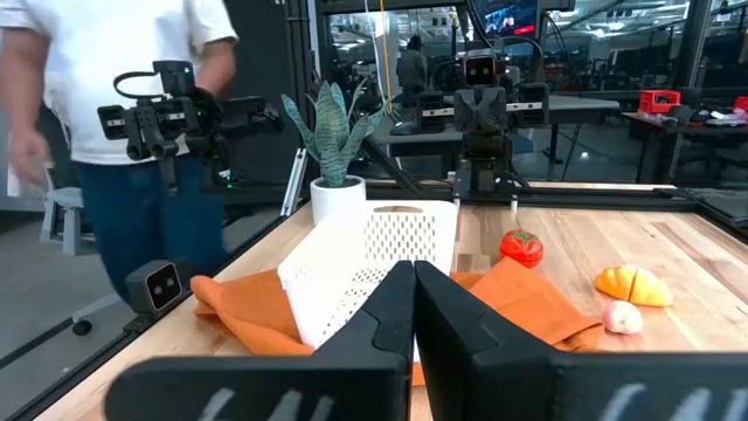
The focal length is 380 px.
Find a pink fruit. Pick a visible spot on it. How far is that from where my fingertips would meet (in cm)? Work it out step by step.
Where the fingertips would meet: pixel (418, 276), depth ≈ 10.9 cm
Pink fruit: pixel (622, 316), depth ≈ 36.3 cm
Ahead = object depth - fingertip depth = 36.3 - 10.9 = 25.4 cm
Right of the fingertips ≈ 22.2 cm
Down from the fingertips ≈ 8.3 cm
Straight-line distance = sqrt(ahead^2 + right^2 + down^2) = sqrt(25.4^2 + 22.2^2 + 8.3^2) = 34.7 cm
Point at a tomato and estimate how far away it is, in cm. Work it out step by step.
Location: (520, 246)
Opposite edges: (503, 239), (543, 255)
Apparent span = sqrt((543 - 503)^2 + (255 - 239)^2) = 43 px
Physical span ≈ 5.3 cm
Distance = focal length * physical span / apparent span = 380 * 5.3 / 43 = 46.8 cm
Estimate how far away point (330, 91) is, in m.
0.591
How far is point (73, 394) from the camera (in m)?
0.315
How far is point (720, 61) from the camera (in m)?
2.901
